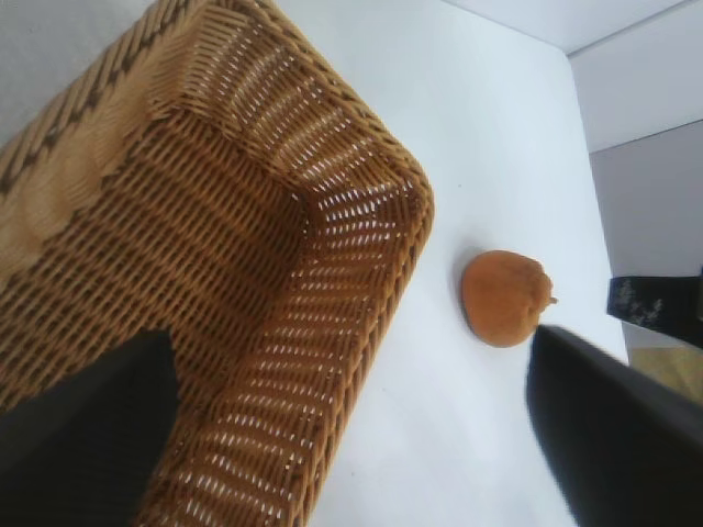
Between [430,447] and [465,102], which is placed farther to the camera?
[465,102]

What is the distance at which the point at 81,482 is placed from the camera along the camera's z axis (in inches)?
3.32

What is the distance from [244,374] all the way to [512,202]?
40.4cm

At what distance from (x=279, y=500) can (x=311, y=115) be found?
20.9 centimetres

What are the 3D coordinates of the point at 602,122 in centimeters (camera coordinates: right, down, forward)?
(44.8, -23.1, 104.6)

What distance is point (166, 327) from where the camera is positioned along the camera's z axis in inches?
12.68

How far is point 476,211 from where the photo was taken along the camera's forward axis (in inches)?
23.16

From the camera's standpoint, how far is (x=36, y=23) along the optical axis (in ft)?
1.02

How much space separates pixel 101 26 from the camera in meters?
0.34

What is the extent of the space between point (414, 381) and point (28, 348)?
11.71 inches

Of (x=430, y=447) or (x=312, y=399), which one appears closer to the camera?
(x=312, y=399)

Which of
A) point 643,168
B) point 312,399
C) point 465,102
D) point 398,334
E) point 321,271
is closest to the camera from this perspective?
point 312,399

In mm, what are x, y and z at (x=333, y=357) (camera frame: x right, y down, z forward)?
(-13, 59, 306)

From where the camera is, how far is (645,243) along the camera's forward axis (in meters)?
1.23

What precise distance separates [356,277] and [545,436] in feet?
0.79

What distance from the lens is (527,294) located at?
52.0cm

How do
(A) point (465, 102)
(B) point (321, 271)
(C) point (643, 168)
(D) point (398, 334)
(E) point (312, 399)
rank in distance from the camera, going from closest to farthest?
(E) point (312, 399), (B) point (321, 271), (D) point (398, 334), (A) point (465, 102), (C) point (643, 168)

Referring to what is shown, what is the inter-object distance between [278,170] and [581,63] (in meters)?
0.74

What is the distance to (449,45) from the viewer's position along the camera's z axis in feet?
1.98

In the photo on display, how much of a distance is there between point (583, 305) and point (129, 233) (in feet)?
1.90

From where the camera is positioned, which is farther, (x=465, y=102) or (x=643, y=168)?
(x=643, y=168)

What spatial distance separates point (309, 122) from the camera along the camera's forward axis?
342mm

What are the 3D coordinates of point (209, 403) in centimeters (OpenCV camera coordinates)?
(-8.7, 9.1, 33.4)
